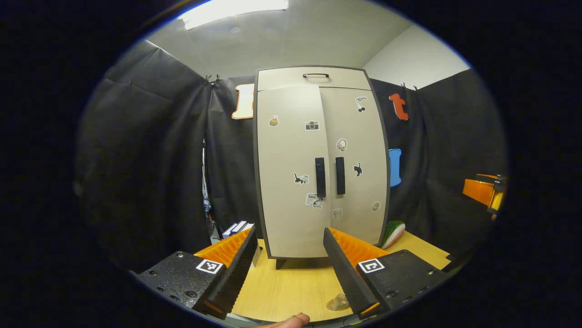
<question>Depth of the spot at [191, 175] from the viewer? No need to be exact.</question>
<answer>71 centimeters</answer>
<question>depth check: the spot at [303, 186] beyond the spot at [206, 149]? Answer yes or no.</question>
<answer>No</answer>
<question>What's the depth to the spot at [385, 120]? No need to be exact.</question>
<answer>75 centimeters</answer>
<question>How long would a straight line from the spot at [339, 202] to the spot at [208, 165] be? No need to be exact.</question>
<answer>79 centimeters</answer>
<question>I want to know how far the spot at [284, 241] is from the camera. No need to be exact.</question>
<answer>49 centimeters</answer>
<question>depth check: the spot at [208, 165] vs the spot at [339, 202], which is farther</question>
<answer>The spot at [208, 165]</answer>
<question>How far would I have to move to get from the spot at [191, 175] to the spot at [284, 241] in a straight line? No need to be exact.</question>
<answer>65 centimeters</answer>
<question>How much distance lies between the spot at [385, 120] and the spot at [206, 149], point to point? No need to be exact.</question>
<answer>117 centimeters</answer>
